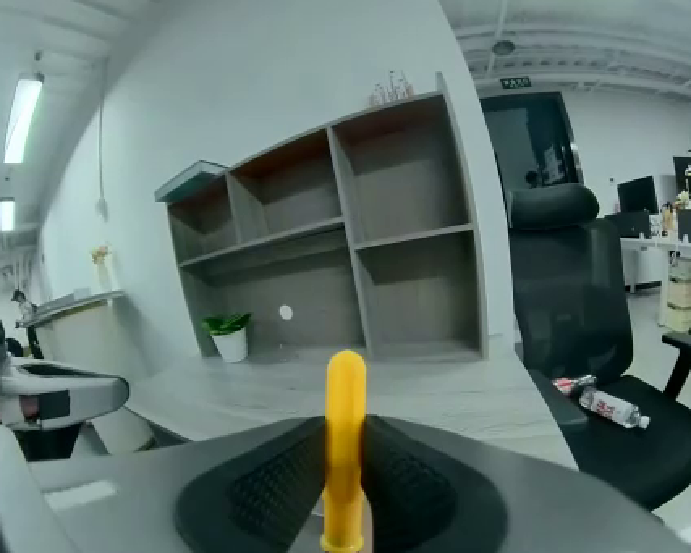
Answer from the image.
Operator: Of the spot at <536, 280> and the spot at <502, 283>, which is a longer way from the camera?
Robot: The spot at <536, 280> is further away.
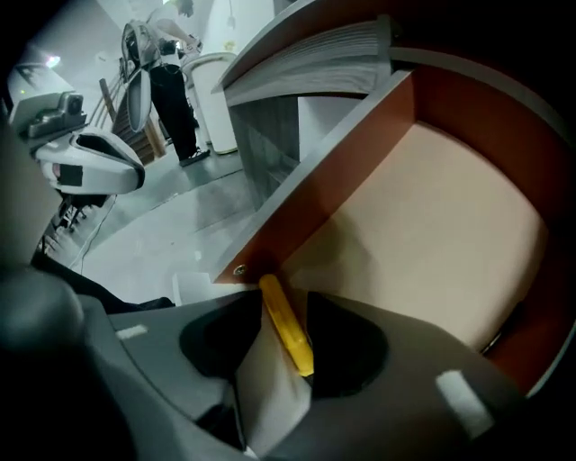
Operator: Of the spot at <277, 296> and the spot at <310, 190>, which is a longer way from the camera?
Robot: The spot at <277, 296> is further away.
